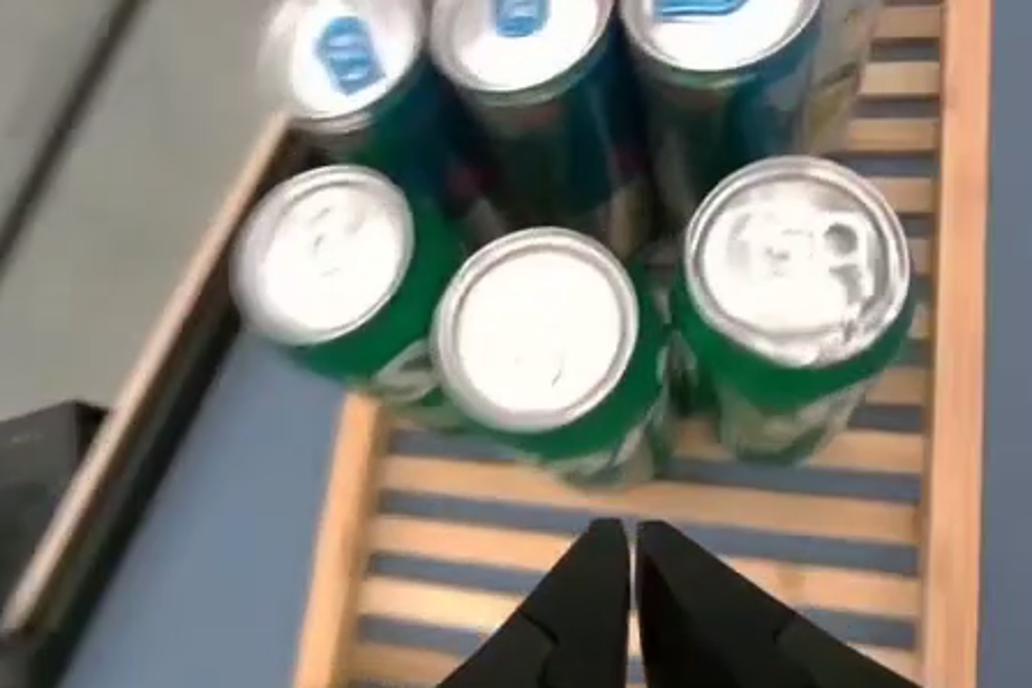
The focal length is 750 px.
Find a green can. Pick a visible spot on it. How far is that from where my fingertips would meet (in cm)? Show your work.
Where the fingertips would meet: pixel (628, 551), depth ≈ 11.0 cm
Green can: pixel (349, 255), depth ≈ 21.9 cm
Forward = object depth − fingertip depth = 21.9 − 11.0 = 10.9 cm
Right of the fingertips ≈ -7.1 cm
Down from the fingertips ≈ -6.8 cm
Straight-line distance = √(forward² + right² + down²) = √(10.9² + (-7.1)² + (-6.8)²) = 14.7 cm
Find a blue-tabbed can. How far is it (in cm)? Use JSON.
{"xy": [529, 54], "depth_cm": 20.0}
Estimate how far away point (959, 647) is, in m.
0.26
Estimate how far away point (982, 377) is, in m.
0.28
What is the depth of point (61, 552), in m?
0.35
